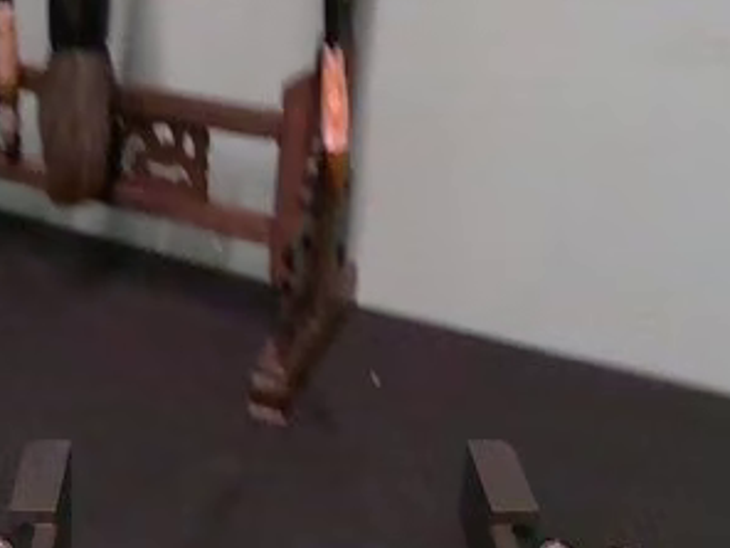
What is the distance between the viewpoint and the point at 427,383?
40.9cm

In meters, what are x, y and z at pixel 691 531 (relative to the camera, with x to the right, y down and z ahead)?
(0.106, 0.084, 0.350)

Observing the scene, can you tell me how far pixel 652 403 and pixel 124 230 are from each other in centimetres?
25.9

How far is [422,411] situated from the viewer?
39.4 cm

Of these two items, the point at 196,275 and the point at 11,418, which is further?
the point at 196,275

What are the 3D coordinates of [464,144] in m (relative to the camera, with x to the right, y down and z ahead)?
(0.041, -0.055, 0.413)

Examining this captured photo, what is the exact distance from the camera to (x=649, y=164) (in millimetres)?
392

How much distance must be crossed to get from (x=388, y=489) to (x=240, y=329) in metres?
0.114

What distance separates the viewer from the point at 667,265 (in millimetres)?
408

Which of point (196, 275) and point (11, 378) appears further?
point (196, 275)

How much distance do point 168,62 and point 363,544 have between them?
23.4 cm

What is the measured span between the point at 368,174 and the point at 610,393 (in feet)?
0.438

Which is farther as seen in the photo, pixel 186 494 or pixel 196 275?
pixel 196 275

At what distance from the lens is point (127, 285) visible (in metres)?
0.454

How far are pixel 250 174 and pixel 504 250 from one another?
4.70 inches

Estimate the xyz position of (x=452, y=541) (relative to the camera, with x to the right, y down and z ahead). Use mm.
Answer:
(27, 86, 333)

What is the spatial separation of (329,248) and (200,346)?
76mm

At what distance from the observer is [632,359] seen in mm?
429

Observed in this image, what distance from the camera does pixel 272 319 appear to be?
44.1cm

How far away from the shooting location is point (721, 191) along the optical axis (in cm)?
38.8

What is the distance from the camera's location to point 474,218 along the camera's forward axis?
426mm
